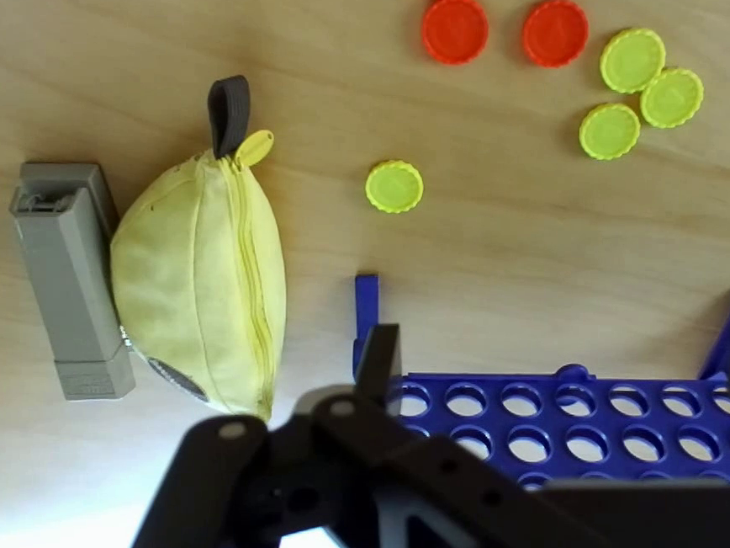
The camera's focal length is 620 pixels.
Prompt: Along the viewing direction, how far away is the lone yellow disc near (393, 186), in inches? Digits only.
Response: 13.7

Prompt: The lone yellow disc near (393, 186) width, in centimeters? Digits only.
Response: 3.4

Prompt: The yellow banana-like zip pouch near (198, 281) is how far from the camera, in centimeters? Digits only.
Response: 33.4

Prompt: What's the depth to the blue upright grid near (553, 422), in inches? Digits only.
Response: 14.5

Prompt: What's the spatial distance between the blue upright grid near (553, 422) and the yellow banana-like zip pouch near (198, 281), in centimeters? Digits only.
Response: 21.8

